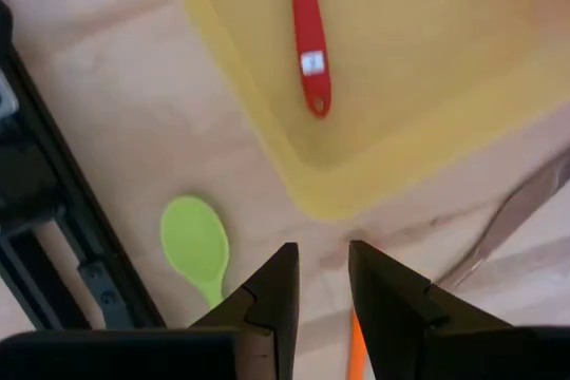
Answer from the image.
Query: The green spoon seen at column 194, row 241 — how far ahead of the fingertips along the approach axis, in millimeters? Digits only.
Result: 117
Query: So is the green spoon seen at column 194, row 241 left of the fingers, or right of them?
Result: left
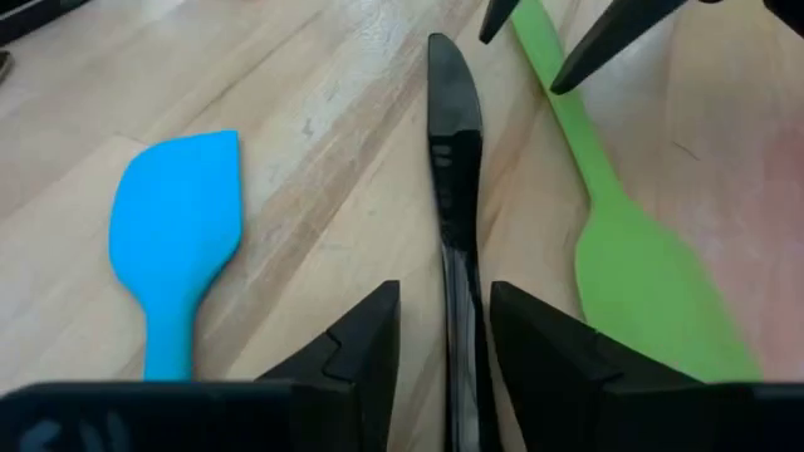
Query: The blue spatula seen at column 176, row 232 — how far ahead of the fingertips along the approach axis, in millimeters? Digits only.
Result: 9
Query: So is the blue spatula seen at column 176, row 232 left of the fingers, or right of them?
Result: left
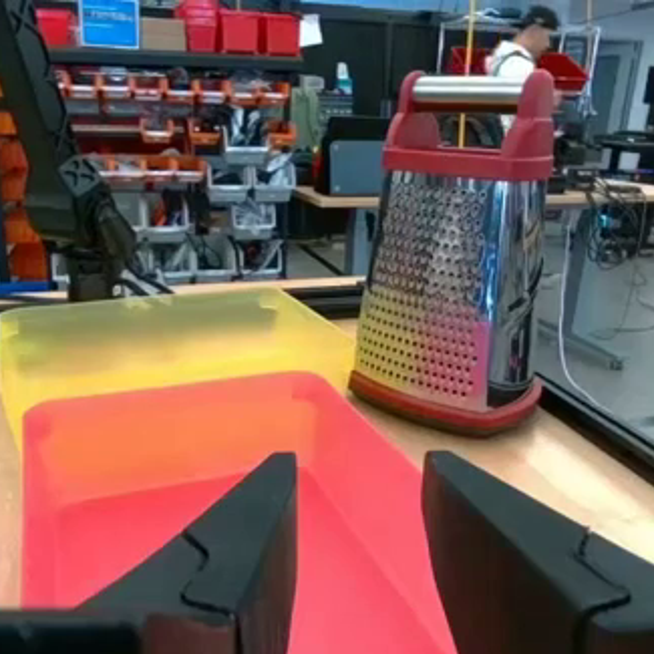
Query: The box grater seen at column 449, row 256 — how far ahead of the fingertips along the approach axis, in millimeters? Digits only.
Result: 384
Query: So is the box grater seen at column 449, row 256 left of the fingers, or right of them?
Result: right
